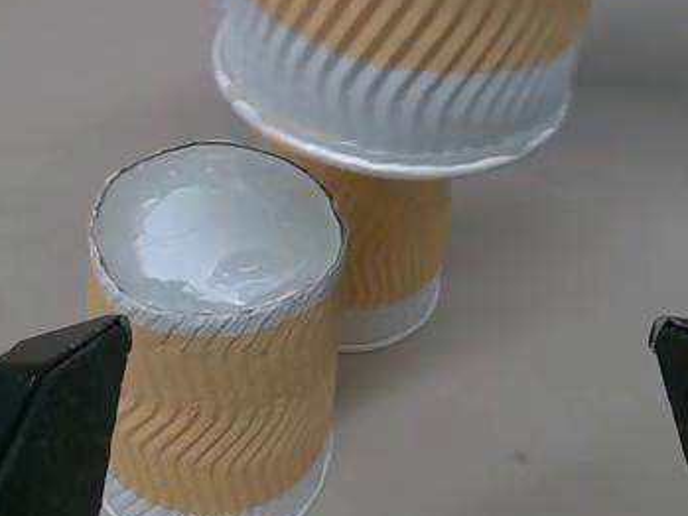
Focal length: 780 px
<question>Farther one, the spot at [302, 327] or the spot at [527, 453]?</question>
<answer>the spot at [527, 453]</answer>
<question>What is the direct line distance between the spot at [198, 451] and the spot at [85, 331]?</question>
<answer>approximately 0.081 meters</answer>
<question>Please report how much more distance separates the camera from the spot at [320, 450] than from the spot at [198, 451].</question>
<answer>approximately 0.033 meters</answer>
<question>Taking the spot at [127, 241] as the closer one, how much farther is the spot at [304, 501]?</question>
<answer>approximately 0.050 meters</answer>
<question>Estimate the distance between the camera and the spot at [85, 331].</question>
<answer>approximately 0.089 meters</answer>
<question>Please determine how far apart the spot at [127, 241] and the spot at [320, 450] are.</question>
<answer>approximately 0.077 meters</answer>
